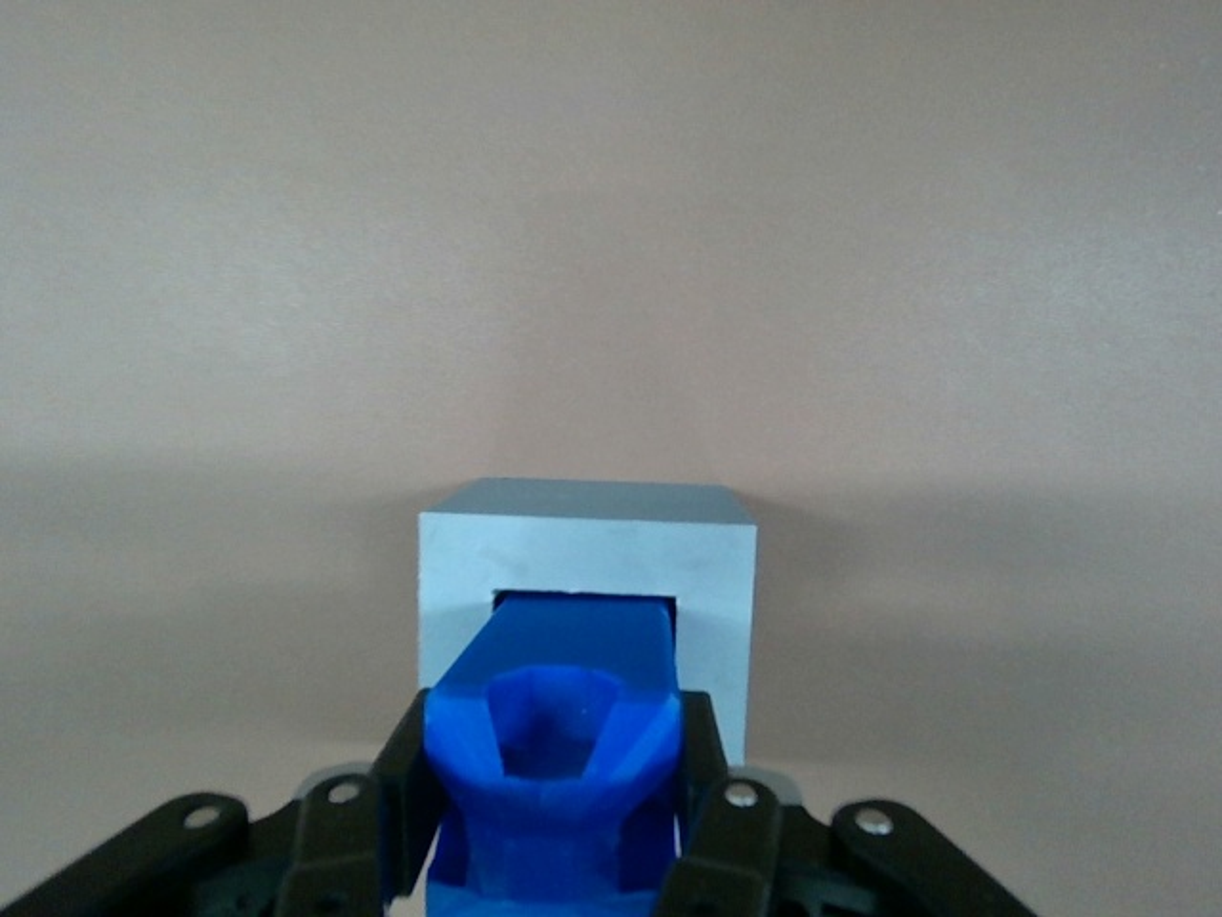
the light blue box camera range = 199 millimeters
